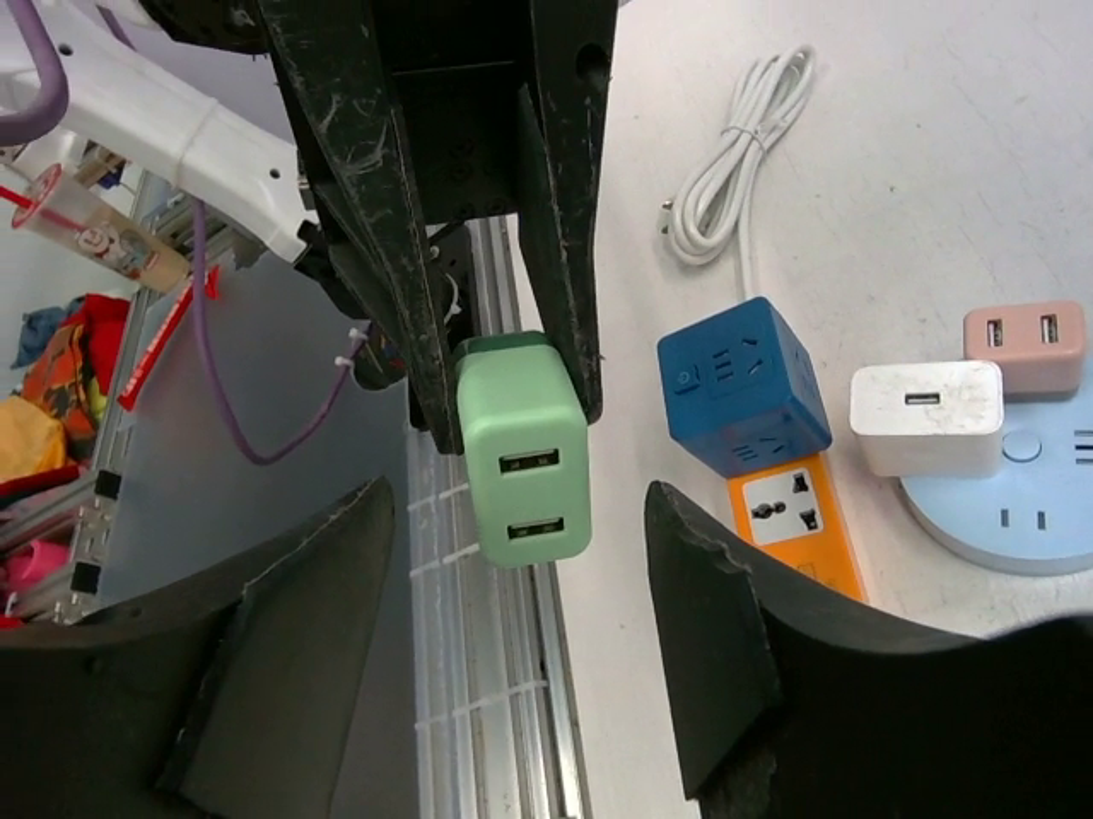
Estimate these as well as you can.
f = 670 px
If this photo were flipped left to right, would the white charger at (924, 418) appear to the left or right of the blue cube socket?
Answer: Left.
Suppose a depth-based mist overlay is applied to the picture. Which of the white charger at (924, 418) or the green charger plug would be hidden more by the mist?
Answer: The white charger.
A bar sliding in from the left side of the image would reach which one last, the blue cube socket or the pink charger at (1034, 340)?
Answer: The pink charger.
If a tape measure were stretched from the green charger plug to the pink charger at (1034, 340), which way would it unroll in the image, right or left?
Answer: Right.
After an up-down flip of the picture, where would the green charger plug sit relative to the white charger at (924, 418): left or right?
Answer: Left.
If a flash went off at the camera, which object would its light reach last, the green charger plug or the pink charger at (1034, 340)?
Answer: The pink charger.
